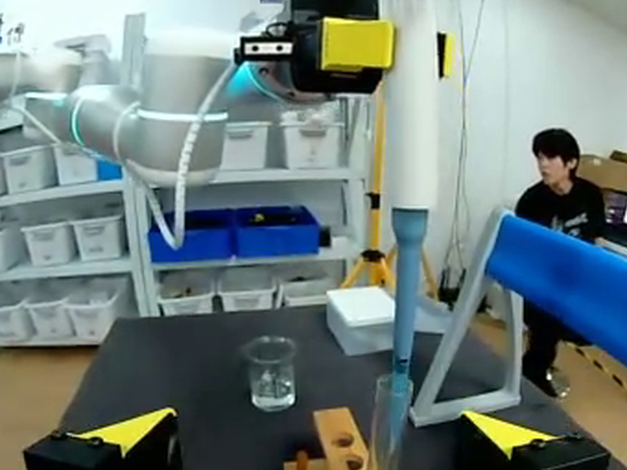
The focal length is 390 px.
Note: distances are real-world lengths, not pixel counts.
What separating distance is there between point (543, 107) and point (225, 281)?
270.6 cm

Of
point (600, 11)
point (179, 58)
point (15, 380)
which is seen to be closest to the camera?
point (179, 58)

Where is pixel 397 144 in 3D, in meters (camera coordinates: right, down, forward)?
(0.036, -0.039, 0.162)

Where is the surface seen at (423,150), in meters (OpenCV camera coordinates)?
(0.046, -0.037, 0.159)

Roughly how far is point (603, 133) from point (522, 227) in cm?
359.8

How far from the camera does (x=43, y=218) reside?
207.8cm

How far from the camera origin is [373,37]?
0.498 ft

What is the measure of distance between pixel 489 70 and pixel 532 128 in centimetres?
57.3

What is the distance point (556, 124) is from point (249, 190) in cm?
247.7

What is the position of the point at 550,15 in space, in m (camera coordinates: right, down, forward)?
(1.948, -1.922, 2.449)

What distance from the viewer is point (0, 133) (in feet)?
6.207

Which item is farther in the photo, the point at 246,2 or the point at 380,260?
the point at 246,2

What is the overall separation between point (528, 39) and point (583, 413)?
2.678 meters

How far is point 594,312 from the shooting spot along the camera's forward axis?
0.778 feet

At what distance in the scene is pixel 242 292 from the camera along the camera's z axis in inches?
84.56

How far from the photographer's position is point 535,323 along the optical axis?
1.524 m

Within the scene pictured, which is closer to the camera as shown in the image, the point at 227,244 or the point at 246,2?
the point at 227,244

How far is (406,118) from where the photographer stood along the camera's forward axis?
0.157 metres

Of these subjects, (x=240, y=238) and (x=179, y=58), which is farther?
(x=240, y=238)

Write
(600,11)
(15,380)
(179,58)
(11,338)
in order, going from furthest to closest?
(600,11), (11,338), (15,380), (179,58)

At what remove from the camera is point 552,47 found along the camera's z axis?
251.7 cm

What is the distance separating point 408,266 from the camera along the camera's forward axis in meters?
0.178

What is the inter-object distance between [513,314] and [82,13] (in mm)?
2779
